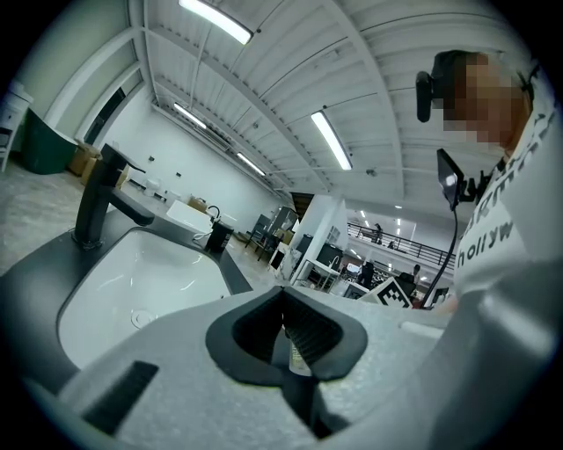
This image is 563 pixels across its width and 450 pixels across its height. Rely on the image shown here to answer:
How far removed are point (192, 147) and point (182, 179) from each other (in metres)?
1.242

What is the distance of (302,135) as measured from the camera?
248.7 centimetres

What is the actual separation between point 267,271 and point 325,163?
3.040 m

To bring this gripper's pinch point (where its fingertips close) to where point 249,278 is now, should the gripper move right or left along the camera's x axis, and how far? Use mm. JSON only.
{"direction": "left", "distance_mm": 613}

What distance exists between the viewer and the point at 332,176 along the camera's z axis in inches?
130.11

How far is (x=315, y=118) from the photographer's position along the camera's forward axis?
159.8cm

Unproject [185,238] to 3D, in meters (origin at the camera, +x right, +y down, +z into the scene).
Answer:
(-0.393, 0.069, 0.471)

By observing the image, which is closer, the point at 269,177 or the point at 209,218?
the point at 209,218

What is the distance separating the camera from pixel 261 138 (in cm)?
322.4

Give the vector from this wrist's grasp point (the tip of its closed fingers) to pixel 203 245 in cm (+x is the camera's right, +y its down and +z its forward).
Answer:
(-34.1, 4.8, 40.5)

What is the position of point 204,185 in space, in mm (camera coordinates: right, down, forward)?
(-2850, -1357, 4419)

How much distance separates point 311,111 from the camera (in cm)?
180.9

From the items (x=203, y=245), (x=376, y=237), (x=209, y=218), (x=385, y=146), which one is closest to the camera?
(x=203, y=245)

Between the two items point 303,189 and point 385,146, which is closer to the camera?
point 385,146

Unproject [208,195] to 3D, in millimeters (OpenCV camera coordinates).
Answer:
(-2705, -974, 4534)

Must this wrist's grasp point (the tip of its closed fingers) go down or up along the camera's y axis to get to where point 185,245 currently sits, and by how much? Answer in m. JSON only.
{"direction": "down", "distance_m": 0.036}

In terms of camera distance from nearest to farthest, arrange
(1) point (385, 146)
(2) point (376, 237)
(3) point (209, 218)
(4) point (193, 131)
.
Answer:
(1) point (385, 146), (3) point (209, 218), (4) point (193, 131), (2) point (376, 237)

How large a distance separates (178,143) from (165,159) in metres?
0.712

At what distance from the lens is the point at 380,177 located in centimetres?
234.9

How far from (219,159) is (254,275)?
4.334m

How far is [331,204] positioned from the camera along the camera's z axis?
11.519ft

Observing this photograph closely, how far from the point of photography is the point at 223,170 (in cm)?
461.9

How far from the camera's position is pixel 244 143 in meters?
3.674

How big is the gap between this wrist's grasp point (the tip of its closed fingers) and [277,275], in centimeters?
317.7

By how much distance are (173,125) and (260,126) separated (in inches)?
141.04

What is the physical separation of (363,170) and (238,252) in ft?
11.908
